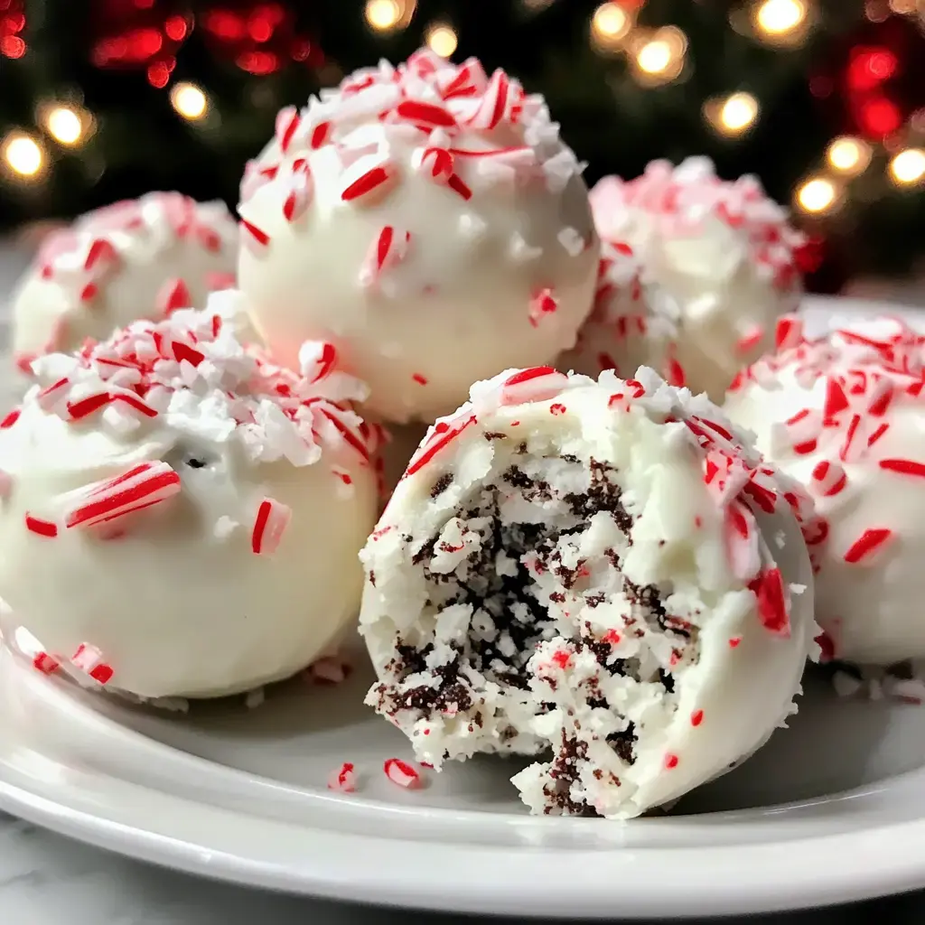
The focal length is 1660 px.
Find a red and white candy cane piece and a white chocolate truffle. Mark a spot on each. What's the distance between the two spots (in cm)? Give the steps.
Red and white candy cane piece: pixel (123, 495), depth ≈ 14.6 cm
White chocolate truffle: pixel (589, 589), depth ≈ 14.1 cm
Difference across the image ≈ 4.1 cm
Depth difference = 14.6 - 14.1 = 0.5 cm
Distance = √(difference across the image² + depth difference²) = √(4.1² + 0.5²) = 4.1 cm
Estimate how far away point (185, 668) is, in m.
0.15
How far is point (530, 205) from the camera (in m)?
0.16
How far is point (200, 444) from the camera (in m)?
0.15
